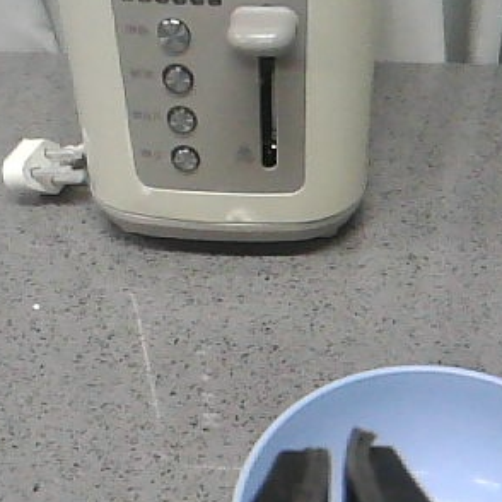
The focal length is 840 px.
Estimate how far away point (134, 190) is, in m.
0.424
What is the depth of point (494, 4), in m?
0.625
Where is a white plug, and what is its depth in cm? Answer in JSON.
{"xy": [38, 166], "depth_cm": 47.2}
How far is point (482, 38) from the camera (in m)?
0.641
